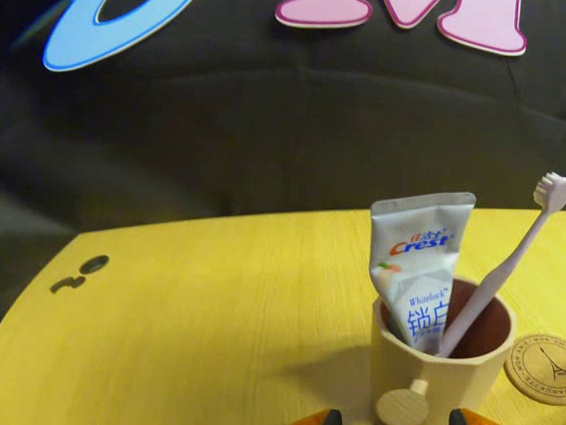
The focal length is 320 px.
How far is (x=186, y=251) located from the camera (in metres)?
0.440

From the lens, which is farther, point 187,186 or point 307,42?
point 187,186

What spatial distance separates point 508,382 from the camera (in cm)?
16.6

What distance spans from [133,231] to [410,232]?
52.4cm

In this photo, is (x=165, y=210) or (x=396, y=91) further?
(x=165, y=210)

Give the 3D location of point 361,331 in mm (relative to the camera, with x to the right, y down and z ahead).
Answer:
(65, 118, 254)

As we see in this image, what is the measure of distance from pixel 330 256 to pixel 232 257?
0.128 meters

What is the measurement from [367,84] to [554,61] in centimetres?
31.1

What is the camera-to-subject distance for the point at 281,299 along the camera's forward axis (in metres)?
0.315

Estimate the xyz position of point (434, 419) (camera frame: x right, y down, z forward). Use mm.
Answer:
(74, 128, 124)

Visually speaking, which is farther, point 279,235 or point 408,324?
point 279,235

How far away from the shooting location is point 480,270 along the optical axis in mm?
324

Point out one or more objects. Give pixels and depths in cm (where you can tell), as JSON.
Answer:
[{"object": "cup", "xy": [442, 371], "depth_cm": 10.8}, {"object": "coaster", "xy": [554, 368], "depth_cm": 16.2}, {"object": "toothbrush", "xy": [506, 266]}, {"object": "toothpaste", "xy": [417, 271], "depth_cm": 13.1}, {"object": "desktop", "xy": [183, 335], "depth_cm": 27.5}]

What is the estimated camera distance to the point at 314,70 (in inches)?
15.21

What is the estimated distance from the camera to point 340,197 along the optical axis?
0.512 metres

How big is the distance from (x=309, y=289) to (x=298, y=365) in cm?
11.1

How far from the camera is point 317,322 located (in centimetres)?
27.4

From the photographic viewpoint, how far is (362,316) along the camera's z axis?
0.899ft
